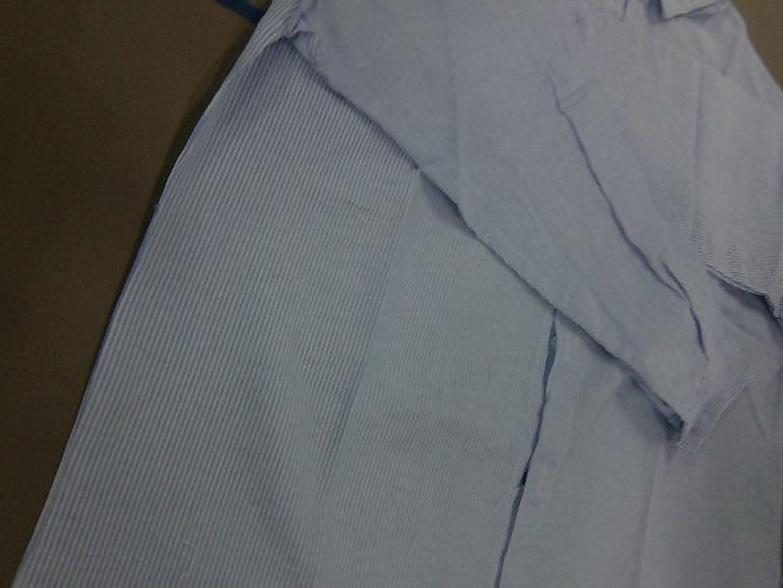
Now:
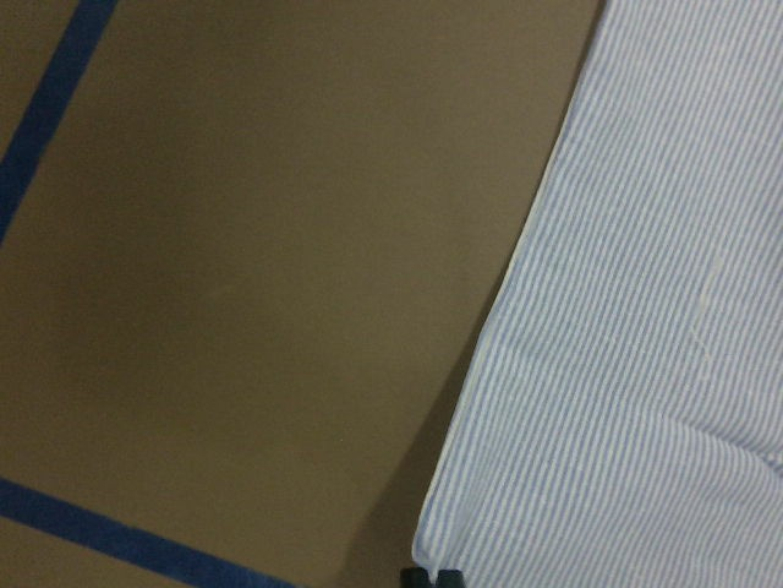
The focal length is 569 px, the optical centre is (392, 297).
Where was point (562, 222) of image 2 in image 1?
[77, 484]
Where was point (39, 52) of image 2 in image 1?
out of view
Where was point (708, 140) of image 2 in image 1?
[195, 406]
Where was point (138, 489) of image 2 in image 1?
out of view
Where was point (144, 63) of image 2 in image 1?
out of view
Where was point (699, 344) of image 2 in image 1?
[187, 549]
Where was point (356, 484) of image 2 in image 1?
out of view
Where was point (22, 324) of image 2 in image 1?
out of view
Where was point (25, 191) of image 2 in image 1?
out of view
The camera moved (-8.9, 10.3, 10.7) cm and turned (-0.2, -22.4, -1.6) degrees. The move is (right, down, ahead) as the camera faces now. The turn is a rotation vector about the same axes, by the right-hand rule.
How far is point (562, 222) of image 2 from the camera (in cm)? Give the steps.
In image 1: (77, 484)
Lens distortion: small
Without the rotation = (77, 484) rotated by (0.2, 22.4, 1.6) degrees = (322, 454)
Disparity in x = 322 - 562 = -240 px
Pixels from centre = 322 - 392 = -70 px
Depth = (focal length × move right - pixels from centre × move ahead) / disparity = (569 × (-8.9) - (-70) × 10.7) / (-240) = (-5064.1 - (-749)) / (-240) = -4315.1 / (-240) = 18.0 cm
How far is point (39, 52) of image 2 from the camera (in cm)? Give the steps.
In image 1: out of view, so can't triangulate
Depth by eye ≈ 16.4 cm
